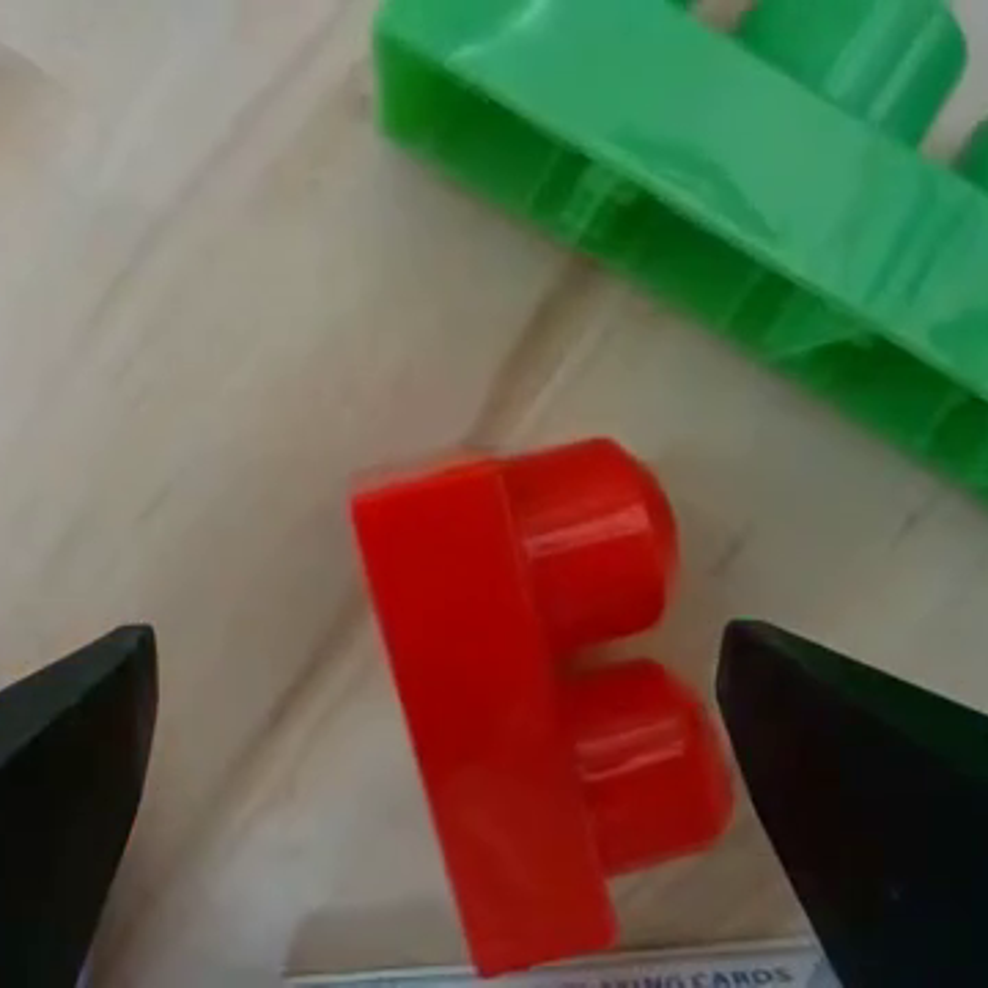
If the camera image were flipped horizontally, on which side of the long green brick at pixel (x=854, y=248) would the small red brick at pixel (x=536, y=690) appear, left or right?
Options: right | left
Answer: right
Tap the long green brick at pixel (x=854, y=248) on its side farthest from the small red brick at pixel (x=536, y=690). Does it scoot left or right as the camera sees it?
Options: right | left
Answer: left
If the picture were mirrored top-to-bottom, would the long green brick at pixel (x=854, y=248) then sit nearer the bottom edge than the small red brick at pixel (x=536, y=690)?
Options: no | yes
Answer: yes
